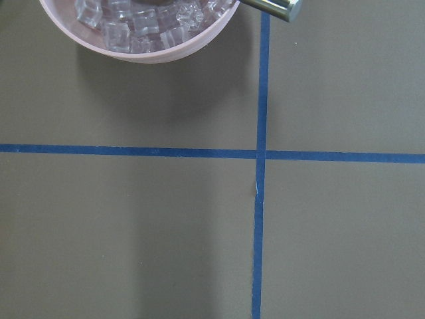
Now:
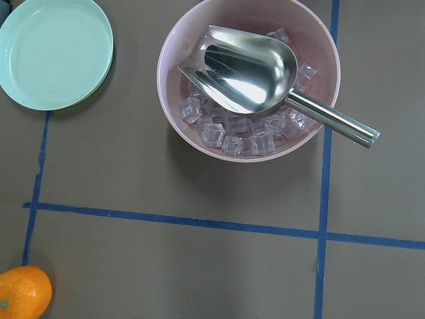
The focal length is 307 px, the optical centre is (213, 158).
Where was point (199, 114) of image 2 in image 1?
[99, 12]
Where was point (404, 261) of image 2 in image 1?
[354, 176]
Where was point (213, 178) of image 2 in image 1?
[133, 98]
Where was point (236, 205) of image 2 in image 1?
[162, 127]
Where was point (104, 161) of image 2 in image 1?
[6, 88]
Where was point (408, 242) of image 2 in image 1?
[358, 154]
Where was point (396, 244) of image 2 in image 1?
[344, 158]
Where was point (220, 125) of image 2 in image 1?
[125, 25]
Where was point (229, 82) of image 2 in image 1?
out of view
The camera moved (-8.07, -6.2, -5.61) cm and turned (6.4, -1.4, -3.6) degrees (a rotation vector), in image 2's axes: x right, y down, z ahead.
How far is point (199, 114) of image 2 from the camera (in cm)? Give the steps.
Match in image 1: (99, 12)
Lens distortion: small
Without the rotation = (99, 12) rotated by (-6.4, 1.4, 3.6) degrees = (120, 47)
Disparity in x = 120 - 199 = -79 px
Pixels from centre = 120 - 213 = -93 px
Depth = (focal length · move right - pixels from centre · move ahead) / disparity = (307 · (-8.07) - (-93) · (-5.61)) / (-79) = (-2477.49 - 521.73) / (-79) = -2999.22 / (-79) = 38.0 cm
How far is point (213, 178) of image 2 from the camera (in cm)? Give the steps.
Match in image 1: (133, 98)
Lens distortion: small
Without the rotation = (133, 98) rotated by (-6.4, 1.4, 3.6) degrees = (145, 129)
Disparity in x = 145 - 213 = -68 px
Pixels from centre = 145 - 213 = -68 px
Depth = (focal length · move right - pixels from centre · move ahead) / disparity = (307 · (-8.07) - (-68) · (-5.61)) / (-68) = (-2477.49 - 381.48) / (-68) = -2858.97 / (-68) = 42.0 cm
